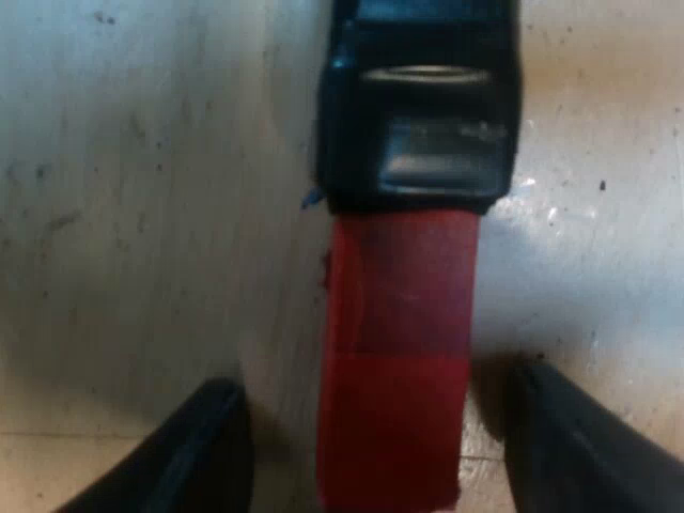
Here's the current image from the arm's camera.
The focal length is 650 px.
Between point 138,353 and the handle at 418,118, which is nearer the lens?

the handle at 418,118

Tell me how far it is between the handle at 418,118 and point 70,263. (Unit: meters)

around 0.064m

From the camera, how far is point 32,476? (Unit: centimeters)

around 12.2cm

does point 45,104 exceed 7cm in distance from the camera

yes

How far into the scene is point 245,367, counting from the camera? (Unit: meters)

around 0.118m

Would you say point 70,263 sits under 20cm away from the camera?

yes

